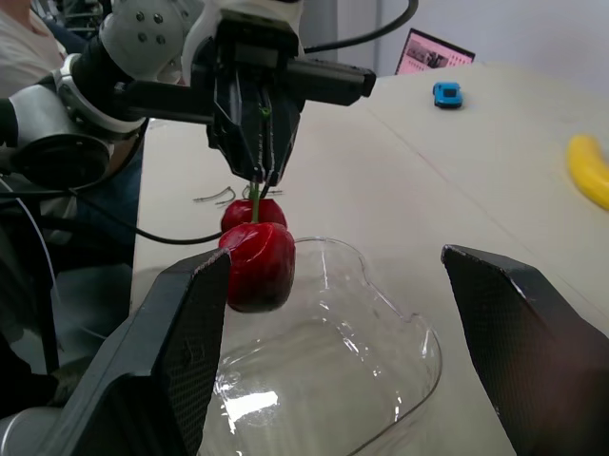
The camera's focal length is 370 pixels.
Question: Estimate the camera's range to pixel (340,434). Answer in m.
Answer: I'd say 0.247 m.

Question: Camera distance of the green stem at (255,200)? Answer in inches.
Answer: It's roughly 5.3 in from the lens.

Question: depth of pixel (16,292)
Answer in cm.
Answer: Around 92.8 cm.

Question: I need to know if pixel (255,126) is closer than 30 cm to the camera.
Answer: yes

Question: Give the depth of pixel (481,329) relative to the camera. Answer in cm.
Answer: I'd estimate 8.2 cm.

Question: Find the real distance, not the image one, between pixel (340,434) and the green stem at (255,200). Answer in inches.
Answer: Just about 7.5 in.

